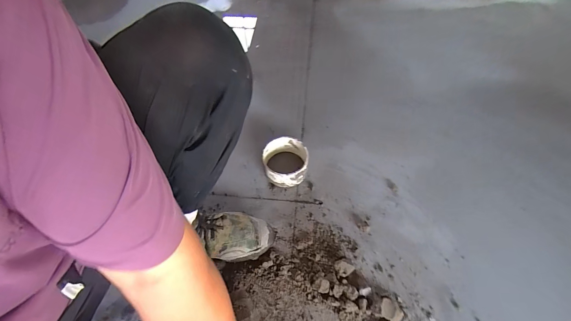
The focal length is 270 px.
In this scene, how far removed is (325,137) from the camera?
76.2cm

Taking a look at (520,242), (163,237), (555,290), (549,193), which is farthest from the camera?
(549,193)

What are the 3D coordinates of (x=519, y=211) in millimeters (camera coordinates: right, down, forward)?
(556, 121, 639)

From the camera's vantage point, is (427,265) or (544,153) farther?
(544,153)

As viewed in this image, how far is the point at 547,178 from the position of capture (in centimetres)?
68.4

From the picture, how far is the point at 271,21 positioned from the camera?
3.459ft

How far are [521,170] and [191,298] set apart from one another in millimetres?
828

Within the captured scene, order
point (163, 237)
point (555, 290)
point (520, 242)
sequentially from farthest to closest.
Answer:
point (520, 242) → point (555, 290) → point (163, 237)

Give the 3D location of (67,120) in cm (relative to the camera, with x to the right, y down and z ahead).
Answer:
(-14.1, -2.6, 17.4)

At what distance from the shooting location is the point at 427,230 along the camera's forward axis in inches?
24.15

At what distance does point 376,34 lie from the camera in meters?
0.91

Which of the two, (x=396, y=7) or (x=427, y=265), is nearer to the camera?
(x=427, y=265)

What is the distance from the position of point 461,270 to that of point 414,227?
0.12 meters

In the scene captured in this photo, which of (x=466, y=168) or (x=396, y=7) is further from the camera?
(x=396, y=7)

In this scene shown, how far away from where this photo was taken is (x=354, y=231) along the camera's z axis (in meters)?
0.61

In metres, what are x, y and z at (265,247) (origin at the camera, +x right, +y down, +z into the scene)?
(-0.040, 0.176, 0.547)

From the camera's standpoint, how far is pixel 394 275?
564 millimetres

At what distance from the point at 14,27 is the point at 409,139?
75.4 cm

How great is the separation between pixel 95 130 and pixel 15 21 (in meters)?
0.07

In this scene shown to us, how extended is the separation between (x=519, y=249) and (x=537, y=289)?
80 mm

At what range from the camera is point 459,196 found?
2.154 ft

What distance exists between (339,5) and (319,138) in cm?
64.1

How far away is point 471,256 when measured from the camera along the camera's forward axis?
0.58 m
